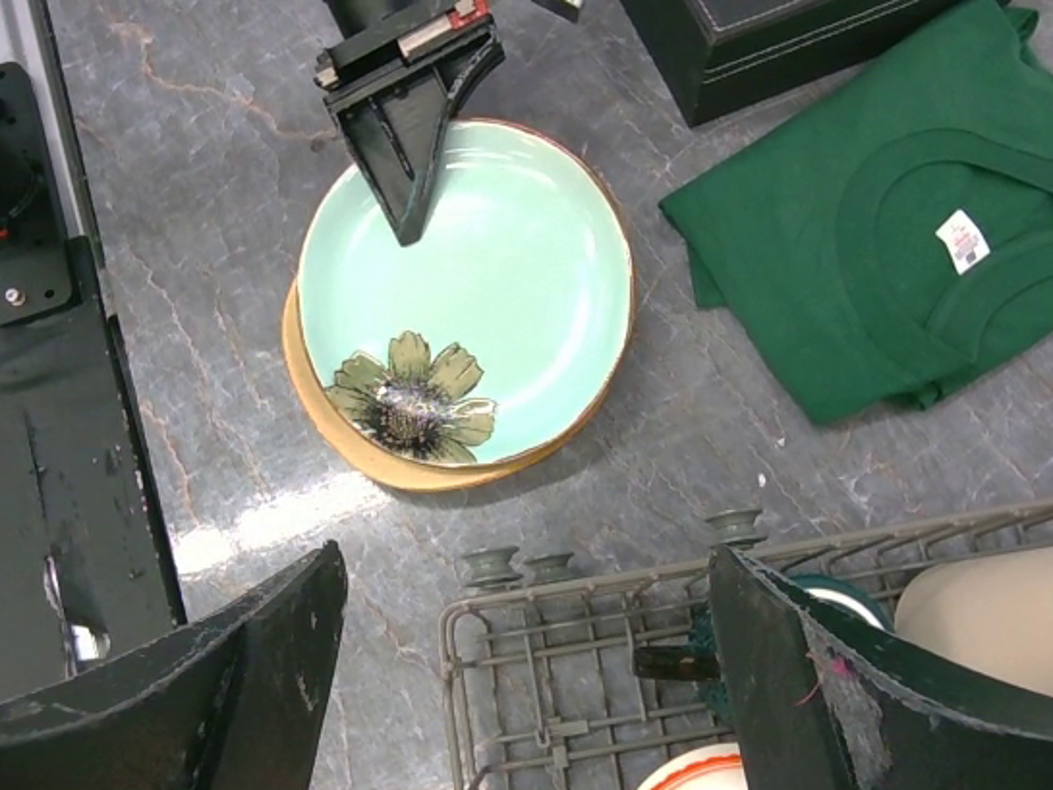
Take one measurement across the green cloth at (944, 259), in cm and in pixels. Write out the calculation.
Real size ≈ 20.1 cm
Edge pixels: (835, 93), (1009, 357)
Apparent size = √((1009 - 835)² + (357 - 93)²) = 316 px
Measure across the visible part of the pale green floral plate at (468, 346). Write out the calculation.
Real size ≈ 19.7 cm
Edge pixels: (313, 366), (622, 231)
Apparent size = √((622 - 313)² + (366 - 231)²) = 337 px
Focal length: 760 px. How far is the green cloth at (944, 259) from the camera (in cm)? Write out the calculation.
Distance from the camera = focal length × real size / apparent size = 760 × 20.1 / 316 = 48.3 cm
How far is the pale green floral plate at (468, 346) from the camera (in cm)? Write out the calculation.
Distance from the camera = focal length × real size / apparent size = 760 × 19.7 / 337 = 44.4 cm
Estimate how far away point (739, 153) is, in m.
0.484
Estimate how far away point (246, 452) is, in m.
0.468
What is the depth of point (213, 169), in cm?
51.7
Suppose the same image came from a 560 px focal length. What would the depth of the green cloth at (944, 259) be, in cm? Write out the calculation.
Distance from the camera = focal length × real size / apparent size = 560 × 20.1 / 316 = 35.6 cm
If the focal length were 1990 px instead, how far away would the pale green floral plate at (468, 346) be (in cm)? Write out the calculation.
Distance from the camera = focal length × real size / apparent size = 1990 × 19.7 / 337 = 116.3 cm
